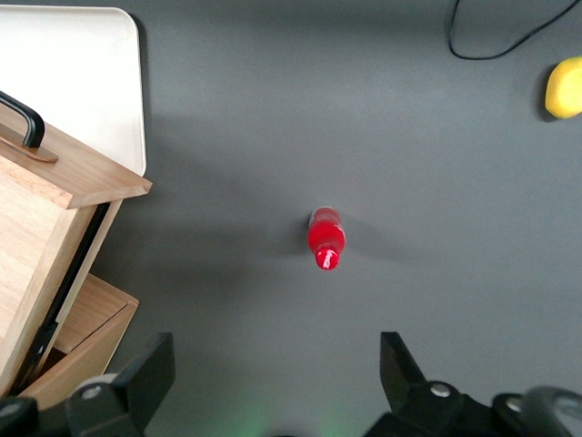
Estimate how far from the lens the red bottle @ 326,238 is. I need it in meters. 0.441
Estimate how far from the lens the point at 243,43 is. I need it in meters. 0.536
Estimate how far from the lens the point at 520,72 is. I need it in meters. 0.523
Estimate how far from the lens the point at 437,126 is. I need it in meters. 0.547
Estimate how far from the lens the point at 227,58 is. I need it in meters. 0.542
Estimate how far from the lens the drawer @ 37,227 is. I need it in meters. 0.398
